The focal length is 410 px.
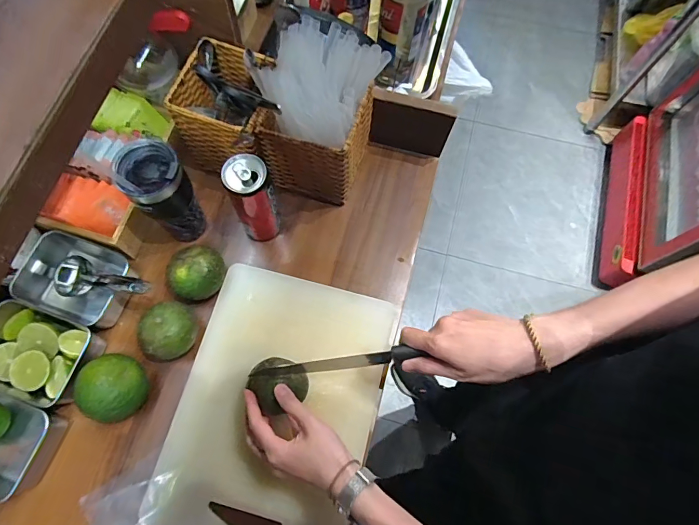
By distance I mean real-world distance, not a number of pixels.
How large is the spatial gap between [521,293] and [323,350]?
111.4 cm

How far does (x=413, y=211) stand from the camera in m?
0.661

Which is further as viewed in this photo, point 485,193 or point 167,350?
point 485,193

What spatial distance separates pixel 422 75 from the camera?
89.6 centimetres

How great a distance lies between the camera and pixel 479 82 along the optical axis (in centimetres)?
106.9

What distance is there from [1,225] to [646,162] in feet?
6.097

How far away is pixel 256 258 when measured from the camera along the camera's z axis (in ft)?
2.040

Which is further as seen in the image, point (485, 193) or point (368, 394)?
point (485, 193)

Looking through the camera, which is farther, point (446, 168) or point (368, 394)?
point (446, 168)

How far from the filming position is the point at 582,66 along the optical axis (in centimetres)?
186.6

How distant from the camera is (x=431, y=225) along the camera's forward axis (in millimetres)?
1540

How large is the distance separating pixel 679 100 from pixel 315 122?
156.0 centimetres

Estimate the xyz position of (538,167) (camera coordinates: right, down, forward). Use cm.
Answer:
(74.4, -37.4, 168.3)

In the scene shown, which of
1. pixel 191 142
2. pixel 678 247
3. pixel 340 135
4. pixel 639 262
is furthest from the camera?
pixel 639 262

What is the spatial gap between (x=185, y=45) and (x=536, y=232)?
138.7cm

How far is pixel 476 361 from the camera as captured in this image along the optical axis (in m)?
0.393

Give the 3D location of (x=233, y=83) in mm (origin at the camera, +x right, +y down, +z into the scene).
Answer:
(-179, -275, 637)

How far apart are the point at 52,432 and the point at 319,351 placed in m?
0.362

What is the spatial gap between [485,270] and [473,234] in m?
0.140

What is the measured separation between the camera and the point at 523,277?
1.507m

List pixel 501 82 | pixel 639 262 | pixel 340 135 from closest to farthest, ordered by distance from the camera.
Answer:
pixel 340 135
pixel 639 262
pixel 501 82

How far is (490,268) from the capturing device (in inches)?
59.51

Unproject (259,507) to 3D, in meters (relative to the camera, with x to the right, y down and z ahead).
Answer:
(-0.111, 0.301, 0.496)
